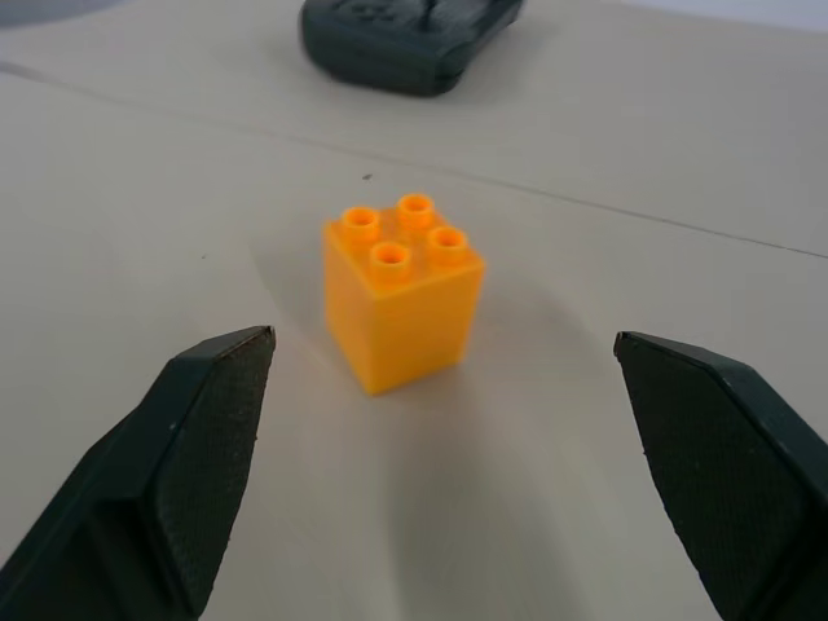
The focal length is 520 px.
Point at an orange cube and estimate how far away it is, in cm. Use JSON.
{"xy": [404, 272], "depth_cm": 12.7}
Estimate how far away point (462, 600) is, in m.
0.10
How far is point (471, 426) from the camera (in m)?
0.14
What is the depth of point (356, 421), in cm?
13.3
